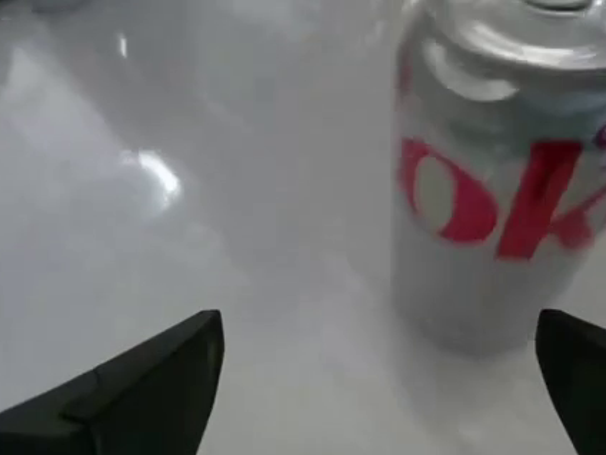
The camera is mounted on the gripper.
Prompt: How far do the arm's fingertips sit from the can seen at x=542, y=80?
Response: 0.064 metres.

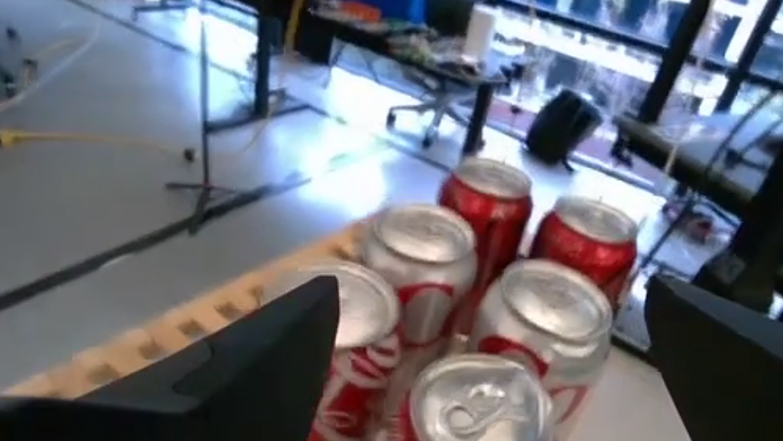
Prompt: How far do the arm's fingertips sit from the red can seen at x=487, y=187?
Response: 0.217 metres.

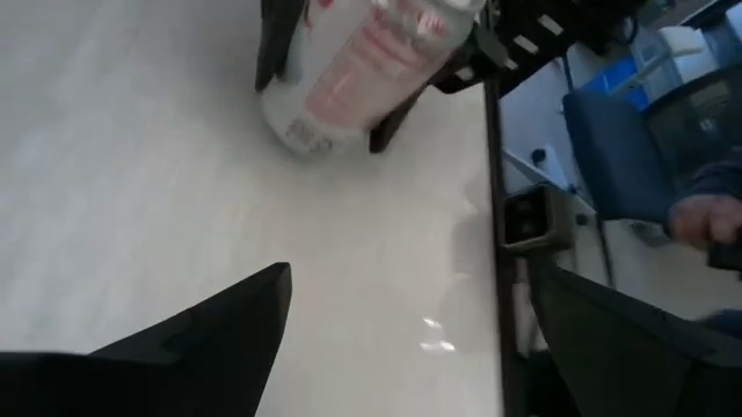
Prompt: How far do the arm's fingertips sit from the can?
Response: 0.100 metres.

